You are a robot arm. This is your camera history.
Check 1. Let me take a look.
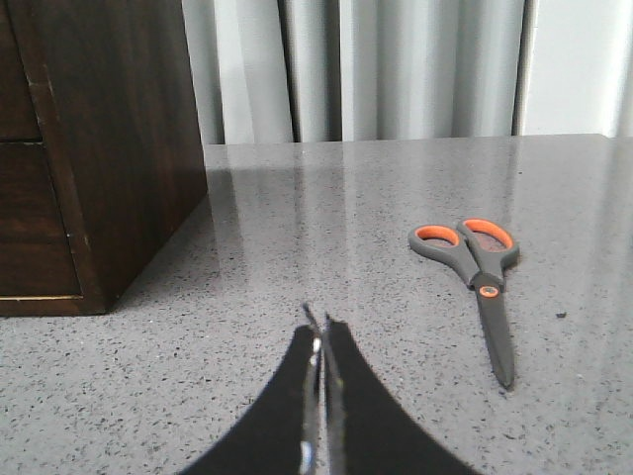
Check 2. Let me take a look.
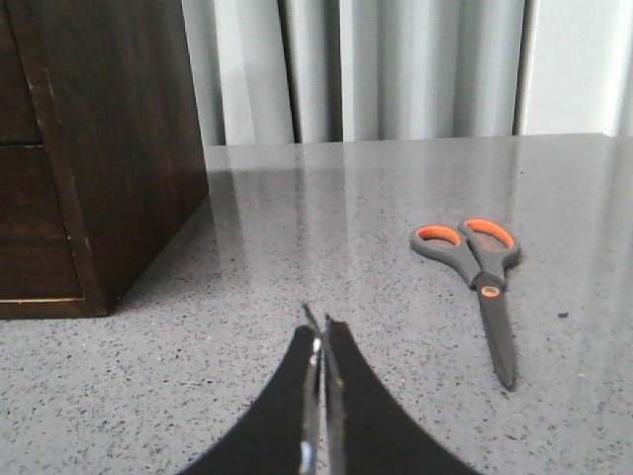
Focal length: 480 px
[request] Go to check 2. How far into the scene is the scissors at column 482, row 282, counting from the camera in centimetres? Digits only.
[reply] 31.6
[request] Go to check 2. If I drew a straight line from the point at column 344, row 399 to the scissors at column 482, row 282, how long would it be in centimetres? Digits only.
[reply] 25.7
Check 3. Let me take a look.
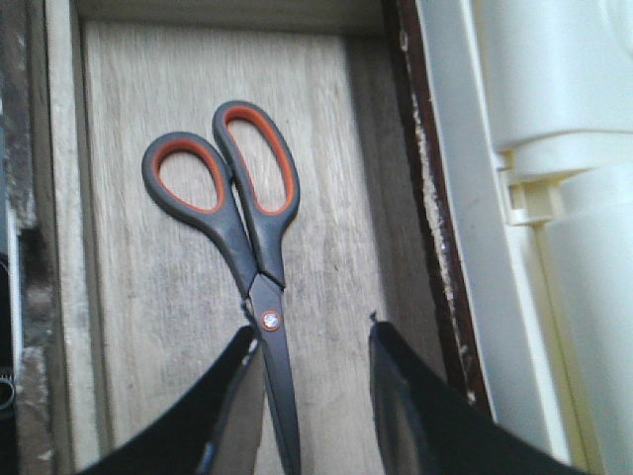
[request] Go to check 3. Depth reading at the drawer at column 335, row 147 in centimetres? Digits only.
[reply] 28.2
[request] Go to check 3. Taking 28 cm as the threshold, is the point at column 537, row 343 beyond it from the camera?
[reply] No.
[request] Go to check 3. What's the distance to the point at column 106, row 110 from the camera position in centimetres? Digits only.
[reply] 25.0
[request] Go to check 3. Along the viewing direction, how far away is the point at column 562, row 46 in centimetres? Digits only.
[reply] 16.4
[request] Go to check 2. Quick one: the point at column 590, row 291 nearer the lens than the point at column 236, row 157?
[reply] Yes.
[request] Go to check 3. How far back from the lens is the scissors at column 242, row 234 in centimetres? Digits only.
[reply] 24.6
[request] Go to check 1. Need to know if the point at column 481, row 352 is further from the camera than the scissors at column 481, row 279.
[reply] No.
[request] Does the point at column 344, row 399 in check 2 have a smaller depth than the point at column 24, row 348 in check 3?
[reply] Yes.
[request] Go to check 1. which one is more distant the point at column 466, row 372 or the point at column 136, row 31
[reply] point at column 136, row 31
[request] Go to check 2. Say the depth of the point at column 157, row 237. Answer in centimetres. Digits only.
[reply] 39.5
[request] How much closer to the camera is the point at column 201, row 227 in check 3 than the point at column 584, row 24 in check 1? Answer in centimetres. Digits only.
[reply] 41.0
